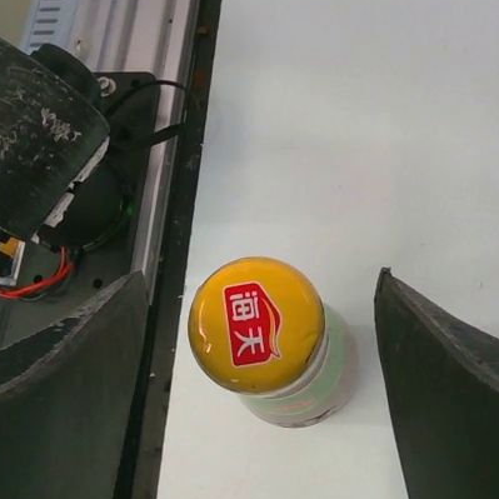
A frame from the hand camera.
The camera sees the yellow cap seen at (254, 325) at a depth of thirteen centimetres.
To fit around the yellow cap seen at (254, 325), the fingers should spread three centimetres.
